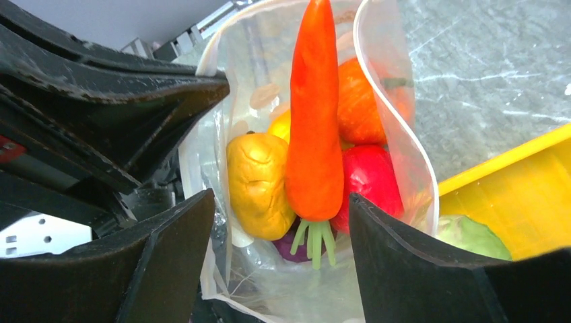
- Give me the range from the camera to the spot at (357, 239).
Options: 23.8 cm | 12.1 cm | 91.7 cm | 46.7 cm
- 12.1 cm
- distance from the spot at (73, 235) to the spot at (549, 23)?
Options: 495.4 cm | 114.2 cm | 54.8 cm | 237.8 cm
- 54.8 cm
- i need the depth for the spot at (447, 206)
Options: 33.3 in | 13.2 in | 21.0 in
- 13.2 in
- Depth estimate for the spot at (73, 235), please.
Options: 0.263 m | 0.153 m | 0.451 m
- 0.263 m
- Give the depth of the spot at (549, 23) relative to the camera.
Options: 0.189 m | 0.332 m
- 0.332 m
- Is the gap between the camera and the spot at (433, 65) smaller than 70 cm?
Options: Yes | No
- Yes
